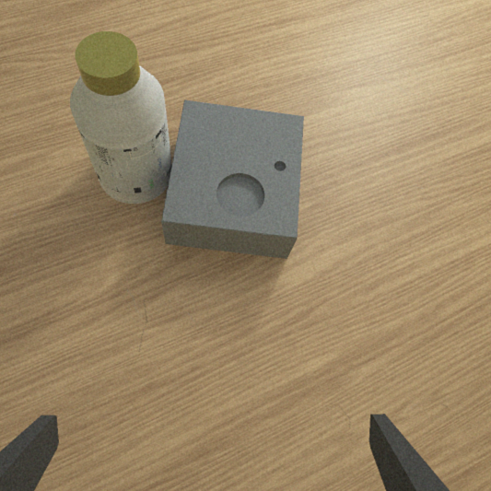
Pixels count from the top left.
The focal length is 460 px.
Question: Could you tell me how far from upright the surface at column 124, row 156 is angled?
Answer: roughly 0 degrees

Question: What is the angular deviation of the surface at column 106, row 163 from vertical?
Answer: roughly 0 degrees

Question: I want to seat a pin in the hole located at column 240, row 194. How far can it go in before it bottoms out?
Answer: roughly 0.5 centimeters

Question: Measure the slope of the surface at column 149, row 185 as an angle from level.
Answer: roughly 90 degrees

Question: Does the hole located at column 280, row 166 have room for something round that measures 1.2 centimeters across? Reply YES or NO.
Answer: NO

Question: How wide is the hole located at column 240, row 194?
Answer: roughly 3.0 centimeters

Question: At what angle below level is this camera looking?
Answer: roughly 67 degrees

